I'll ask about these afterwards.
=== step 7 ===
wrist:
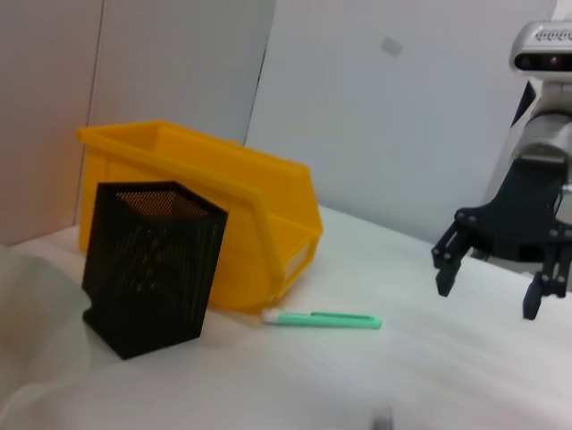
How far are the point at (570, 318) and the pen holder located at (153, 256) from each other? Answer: 55.7 cm
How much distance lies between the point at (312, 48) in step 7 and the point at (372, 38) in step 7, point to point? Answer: 9.7 cm
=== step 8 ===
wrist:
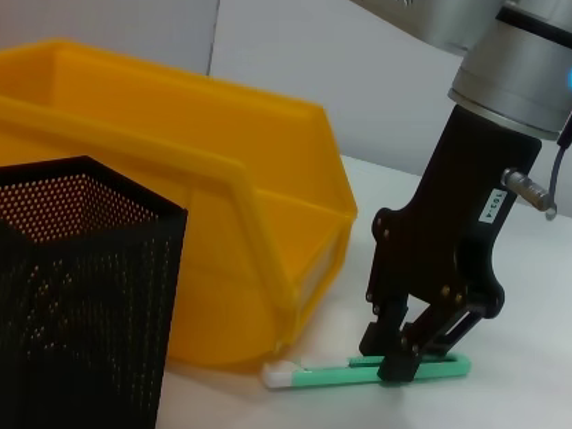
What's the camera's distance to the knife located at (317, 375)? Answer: 43.1 cm
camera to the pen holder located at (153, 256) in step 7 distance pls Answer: 37.5 cm
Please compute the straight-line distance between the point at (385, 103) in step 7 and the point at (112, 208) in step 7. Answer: 58.0 cm
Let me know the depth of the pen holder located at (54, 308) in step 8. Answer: 31.0 cm
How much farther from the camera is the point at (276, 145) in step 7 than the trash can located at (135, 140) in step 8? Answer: 54.4 cm
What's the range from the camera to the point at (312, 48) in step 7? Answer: 87.3 cm
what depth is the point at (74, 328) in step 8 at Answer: 32.1 cm
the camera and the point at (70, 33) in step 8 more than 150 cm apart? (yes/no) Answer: No
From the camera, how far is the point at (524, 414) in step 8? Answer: 45.3 cm
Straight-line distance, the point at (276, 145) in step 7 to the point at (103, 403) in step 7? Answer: 63.9 cm
